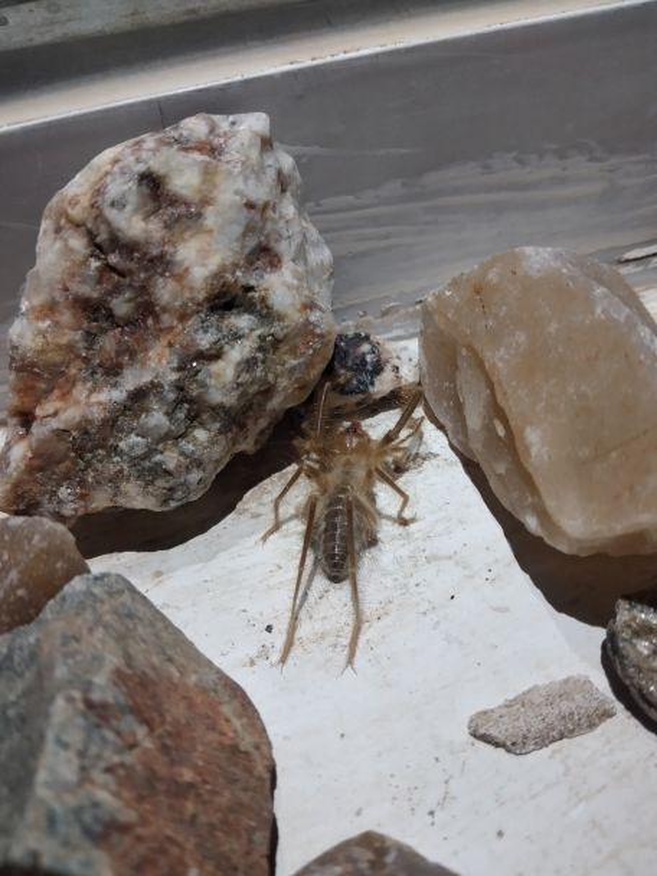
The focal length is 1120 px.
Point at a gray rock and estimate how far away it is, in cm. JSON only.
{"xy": [372, 859], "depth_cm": 15.6}
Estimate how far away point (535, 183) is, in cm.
21.7
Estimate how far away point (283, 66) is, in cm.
19.0
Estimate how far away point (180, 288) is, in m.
0.176
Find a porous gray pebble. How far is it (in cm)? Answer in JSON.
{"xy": [543, 716], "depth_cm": 17.4}
